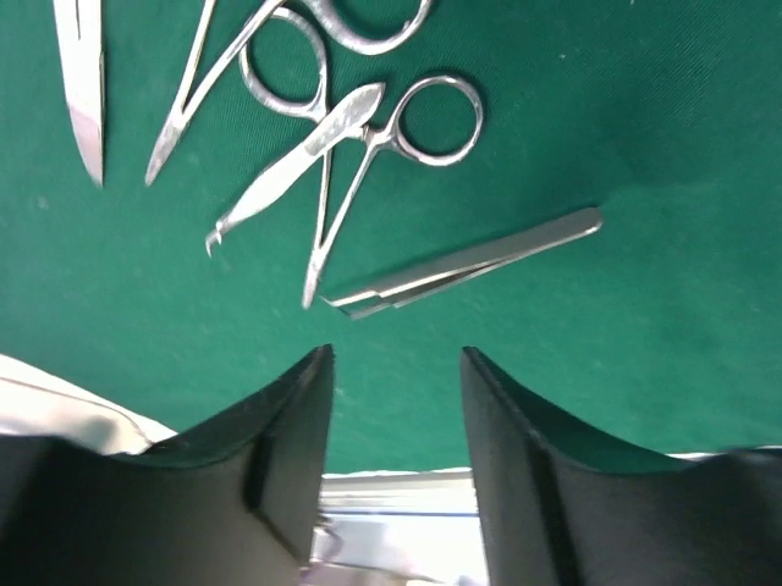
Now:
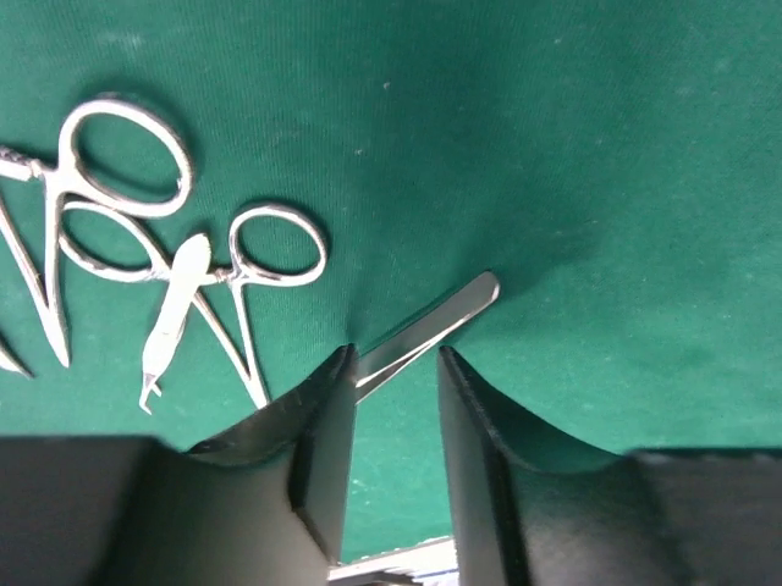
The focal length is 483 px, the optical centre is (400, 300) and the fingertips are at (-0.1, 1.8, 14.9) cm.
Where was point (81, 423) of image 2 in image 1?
[118, 247]
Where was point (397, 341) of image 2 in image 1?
[473, 253]
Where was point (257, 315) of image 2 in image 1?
[367, 185]
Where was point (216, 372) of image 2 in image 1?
[290, 234]
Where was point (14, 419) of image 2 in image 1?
[52, 225]
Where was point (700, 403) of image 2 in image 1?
[682, 390]
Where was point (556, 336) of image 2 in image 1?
[612, 285]
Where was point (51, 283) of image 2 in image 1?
[206, 88]
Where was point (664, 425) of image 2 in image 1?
[645, 402]
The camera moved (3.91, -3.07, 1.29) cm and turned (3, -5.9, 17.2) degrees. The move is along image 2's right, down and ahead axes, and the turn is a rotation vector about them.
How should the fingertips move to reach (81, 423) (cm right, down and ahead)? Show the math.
Match in image 1: (118, 247)
Lens distortion: small
Corrected for the turn = (118, 247) rotated by (-3, 5.9, -17.2) degrees = (181, 348)
Parallax in x = 181 - 81 = 100 px
Pixels from centre = 181 - 400 = -219 px
Depth = (focal length * move right - pixels from centre * move ahead) / parallax = (483 * 3.91 - (-219) * 1.29) / 100 = (1888.53 - (-282.51)) / 100 = 2171.04 / 100 = 21.7 cm
Right of the camera: about -14.6 cm
Down from the camera: about 5.6 cm
From the fingertips = (right, down, depth) - fingertips = (-14.6, 5.6, 21.7) - (-0.1, 1.8, 14.9) = (-14.5, 3.8, 6.8) cm
If I closed now, would that point be between the fingertips? no
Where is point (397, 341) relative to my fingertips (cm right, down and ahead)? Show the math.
Match in image 1: (473, 253)
Lens distortion: small
Corrected for the turn = (473, 253) rotated by (-3, 5.9, -17.2) degrees = (510, 250)
Parallax in x = 510 - 397 = 113 px
Pixels from centre = 510 - 400 = 110 px
Depth = (focal length * move right - pixels from centre * move ahead) / parallax = (483 * 3.91 - 110 * 1.29) / 113 = (1888.53 - 141.9) / 113 = 1746.63 / 113 = 15.5 cm
Right of the camera = (x - centre x) * depth / focal length = (397 - 400) * 15.5 / 483 = -0.1 cm
Down from the camera = (y - centre y) * depth / focal length = (341 - 300) * 15.5 / 483 = 1.3 cm
From the fingertips = (right, down, depth) - fingertips = (-0.1, 1.3, 15.5) - (-0.1, 1.8, 14.9) = (0.0, -0.5, 0.6) cm
If I closed now, would that point be between the fingertips? maybe
